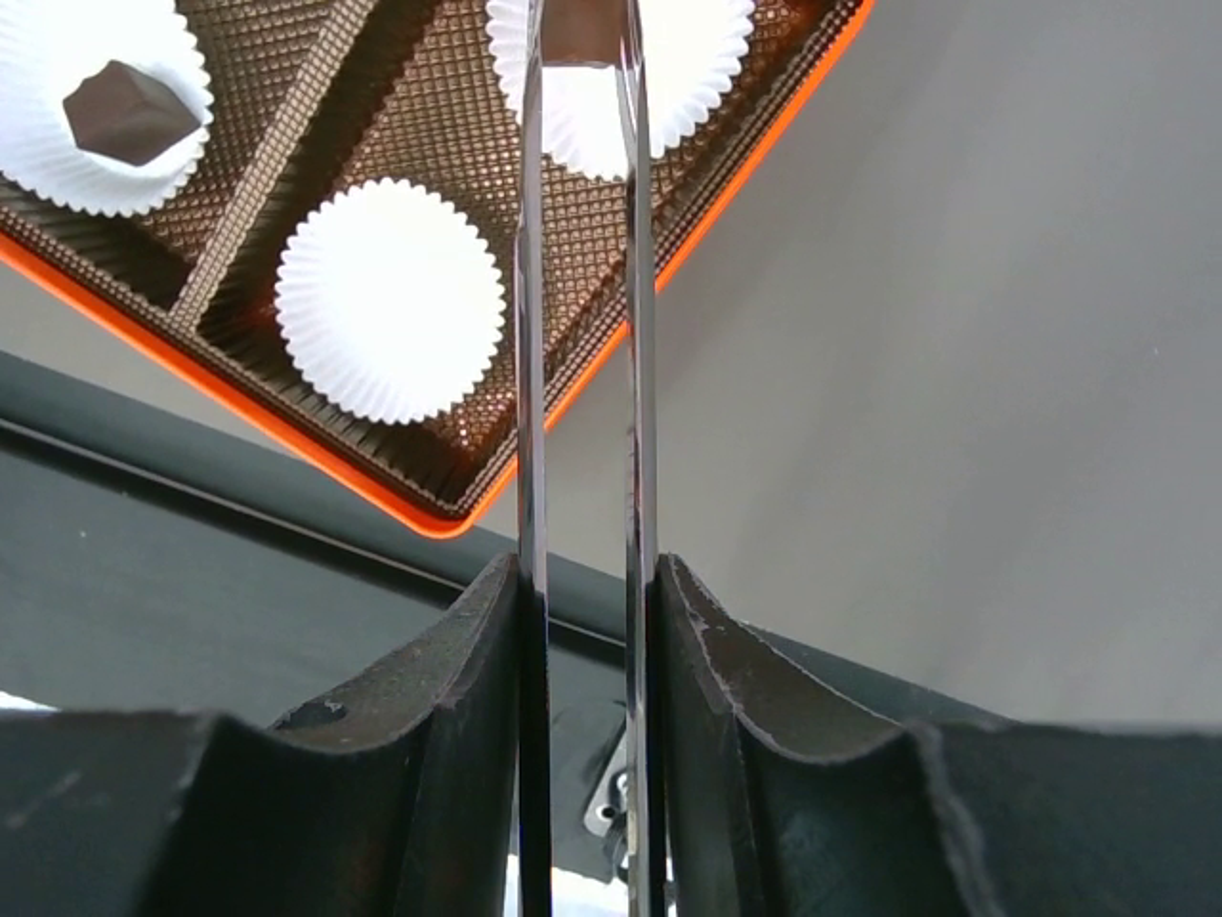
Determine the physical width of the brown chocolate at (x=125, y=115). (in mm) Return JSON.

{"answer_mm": 31}

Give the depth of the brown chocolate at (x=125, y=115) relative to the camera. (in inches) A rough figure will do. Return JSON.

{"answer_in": 9}

